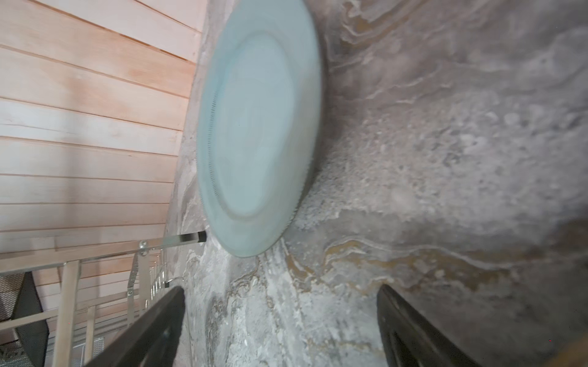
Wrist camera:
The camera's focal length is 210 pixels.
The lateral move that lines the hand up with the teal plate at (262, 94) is 1.4 centimeters to the left.
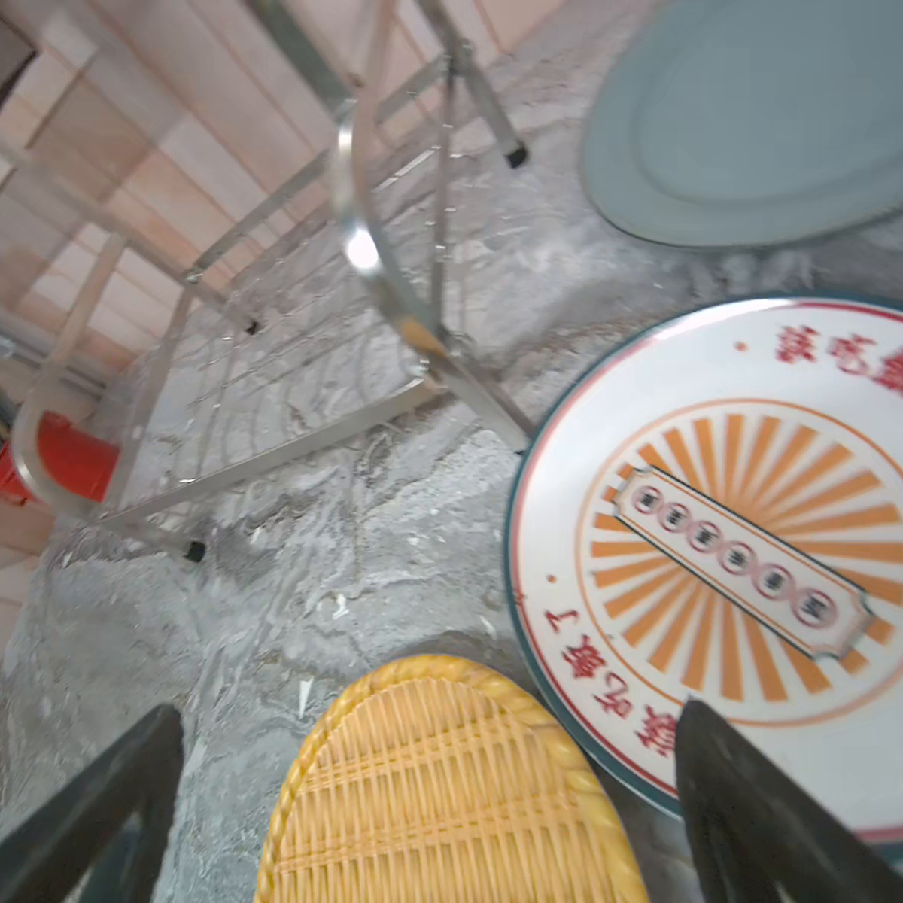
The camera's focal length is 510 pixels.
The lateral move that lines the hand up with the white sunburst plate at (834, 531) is 14.0 centimeters to the right.
